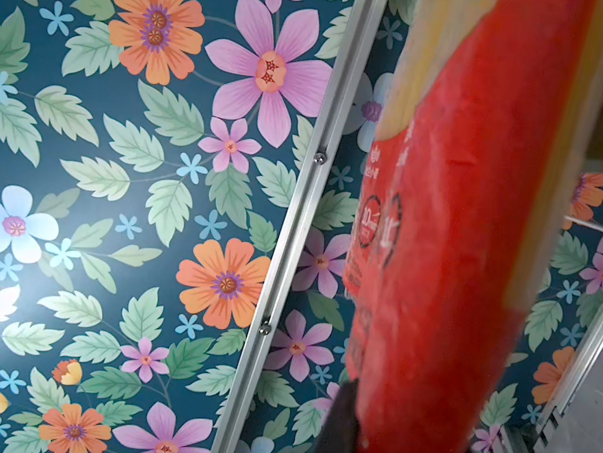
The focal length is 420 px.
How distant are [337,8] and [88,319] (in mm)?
465

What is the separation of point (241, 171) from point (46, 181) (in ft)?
0.697

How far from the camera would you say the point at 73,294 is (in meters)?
0.585

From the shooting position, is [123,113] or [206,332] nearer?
[123,113]

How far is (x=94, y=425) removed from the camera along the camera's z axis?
0.666 metres

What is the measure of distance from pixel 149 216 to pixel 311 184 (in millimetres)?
200

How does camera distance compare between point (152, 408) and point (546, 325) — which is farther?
point (152, 408)

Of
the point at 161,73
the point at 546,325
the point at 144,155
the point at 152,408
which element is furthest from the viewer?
the point at 152,408

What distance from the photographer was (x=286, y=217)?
0.475 metres

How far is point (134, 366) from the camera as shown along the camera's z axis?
62.2 cm

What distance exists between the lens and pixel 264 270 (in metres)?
0.550

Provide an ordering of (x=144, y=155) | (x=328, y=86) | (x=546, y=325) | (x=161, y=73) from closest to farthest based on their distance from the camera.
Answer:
(x=328, y=86) → (x=161, y=73) → (x=144, y=155) → (x=546, y=325)

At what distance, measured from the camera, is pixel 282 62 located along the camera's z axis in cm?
44.0

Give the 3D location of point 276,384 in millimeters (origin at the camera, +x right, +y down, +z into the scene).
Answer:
(-25, 197, 622)

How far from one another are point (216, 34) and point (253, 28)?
38 mm

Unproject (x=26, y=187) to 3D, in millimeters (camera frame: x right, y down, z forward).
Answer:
(-296, -46, 534)

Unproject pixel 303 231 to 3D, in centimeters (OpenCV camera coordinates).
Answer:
(0.7, 0.3, 47.9)

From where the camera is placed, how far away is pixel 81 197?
1.745ft

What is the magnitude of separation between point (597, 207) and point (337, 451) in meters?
0.543

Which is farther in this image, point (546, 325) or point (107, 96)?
point (546, 325)

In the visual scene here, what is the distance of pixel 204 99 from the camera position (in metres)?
0.467

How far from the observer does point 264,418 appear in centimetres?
64.7

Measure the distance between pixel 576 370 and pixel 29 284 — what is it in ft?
2.247
